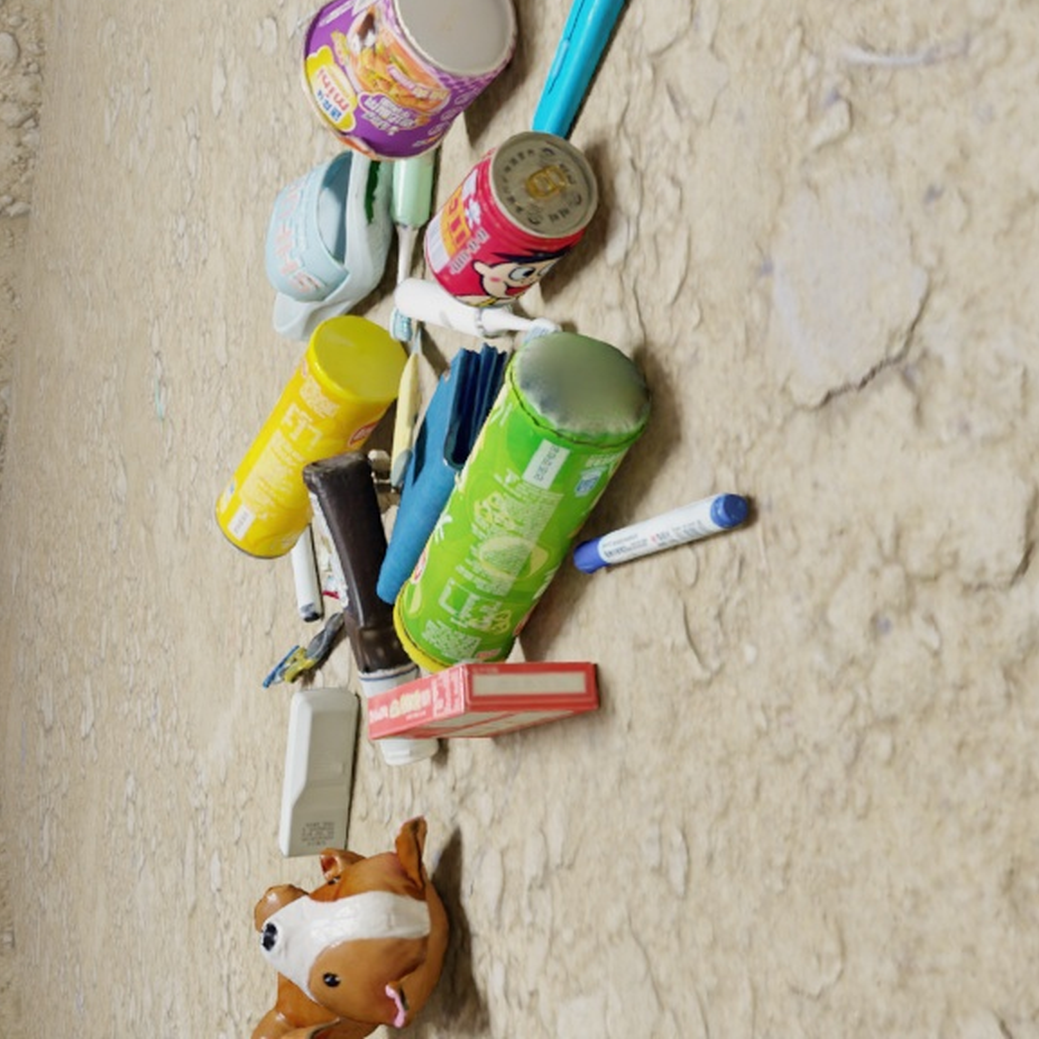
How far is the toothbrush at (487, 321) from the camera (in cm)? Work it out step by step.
Edges: (401, 282), (554, 332)
True span parallel to the image plane ≈ 9.5 cm
Apparent span = sqrt((554 - 401)^2 + (332 - 282)^2) = 161 px
Focal length ≈ 1660 px
Depth = focal length * true span / apparent span = 1660 * 9.5 / 161 = 98.0 cm
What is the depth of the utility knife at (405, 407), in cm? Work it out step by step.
Edges: (417, 327), (397, 487)
True span parallel to the image plane ≈ 9.8 cm
Apparent span = sqrt((417 - 397)^2 + (487 - 327)^2) = 161 px
Depth = focal length * true span / apparent span = 1660 * 9.8 / 161 = 101.0 cm
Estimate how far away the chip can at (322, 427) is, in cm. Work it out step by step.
Edges: (379, 324), (248, 554)
True span parallel to the image plane ≈ 18.7 cm
Apparent span = sqrt((379 - 248)^2 + (554 - 324)^2) = 265 px
Depth = focal length * true span / apparent span = 1660 * 18.7 / 265 = 117.1 cm
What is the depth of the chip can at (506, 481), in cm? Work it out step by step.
Edges: (601, 340), (435, 672)
True span parallel to the image plane ≈ 19.1 cm
Apparent span = sqrt((601 - 435)^2 + (672 - 340)^2) = 371 px
Depth = focal length * true span / apparent span = 1660 * 19.1 / 371 = 85.5 cm
